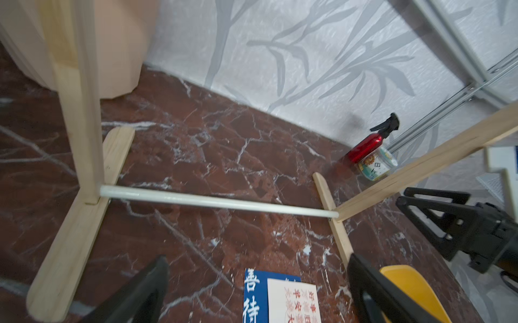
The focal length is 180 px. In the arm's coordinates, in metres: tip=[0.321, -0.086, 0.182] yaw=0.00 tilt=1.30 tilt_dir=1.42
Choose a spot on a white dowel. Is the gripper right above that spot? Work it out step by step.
White dowel: at (116, 192)
Going straight down, the gripper lands at: (184, 312)
Error right in the picture ≈ -0.112 m
Error up in the picture ≈ 0.097 m
Picture right, in the arm's axes = (cos(yaw), sin(yaw)) = (cos(0.00), sin(0.00)) = (1.000, 0.000)
Picture up, in the arm's axes = (-sin(yaw), cos(yaw)) = (0.000, 1.000)
Move = error right × picture right + error up × picture up = -0.112 × (1.000, 0.000) + 0.097 × (0.000, 1.000) = (-0.112, 0.097) m
New position = tip + move = (0.321, -0.086) + (-0.112, 0.097) = (0.209, 0.011) m
Length of the move = √((-0.112)² + 0.097²) = 0.148 m
Lined up (within 0.02 m)? 0.148 ≥ 0.02, so no
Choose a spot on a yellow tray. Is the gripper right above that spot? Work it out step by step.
Yellow tray: at (405, 277)
Going straight down, the gripper lands at: (184, 312)
Error right in the picture ≈ 0.391 m
Error up in the picture ≈ 0.067 m
Picture right, in the arm's axes = (cos(yaw), sin(yaw)) = (cos(0.00), sin(0.00)) = (1.000, 0.000)
Picture up, in the arm's axes = (-sin(yaw), cos(yaw)) = (0.000, 1.000)
Move = error right × picture right + error up × picture up = 0.391 × (1.000, 0.000) + 0.067 × (0.000, 1.000) = (0.391, 0.067) m
New position = tip + move = (0.321, -0.086) + (0.391, 0.067) = (0.712, -0.019) m
Length of the move = √(0.391² + 0.067²) = 0.397 m
Lined up (within 0.02 m)? 0.397 ≥ 0.02, so no
